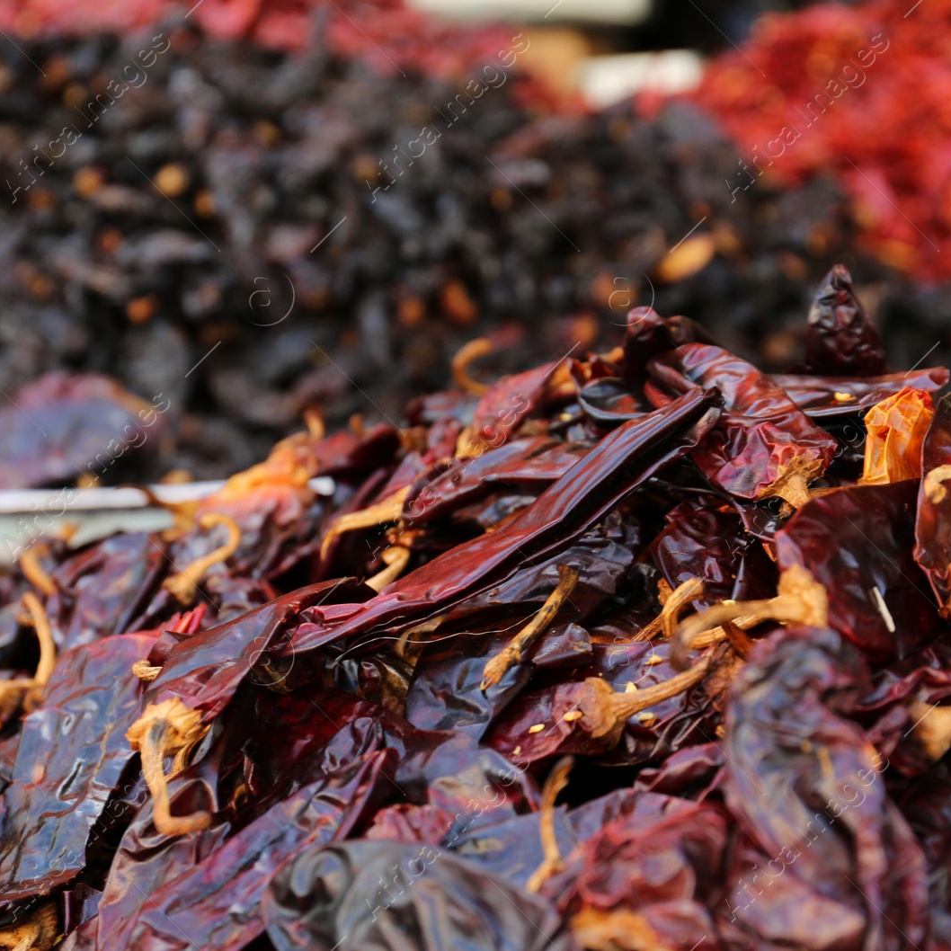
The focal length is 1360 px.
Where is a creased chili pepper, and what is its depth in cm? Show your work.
Location: (530, 522)
Opposite edges: (292, 649), (712, 410)
Size in pixels = sqrt((712 - 292)^2 + (649 - 410)^2) = 483 px
Actual size: about 11.3 cm
Distance = focal length * actual size / size in pixels = 1360 * 11.3 / 483 = 31.8 cm
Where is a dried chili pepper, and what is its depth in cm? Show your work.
Location: (748, 426)
Opposite edges: (674, 351), (807, 500)
Size in pixels = sqrt((807 - 674)^2 + (500 - 351)^2) = 200 px
Actual size: about 4.6 cm
Distance = focal length * actual size / size in pixels = 1360 * 4.6 / 200 = 31.3 cm
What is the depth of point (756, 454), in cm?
31.1
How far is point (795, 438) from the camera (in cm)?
31.1
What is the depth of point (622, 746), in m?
0.30
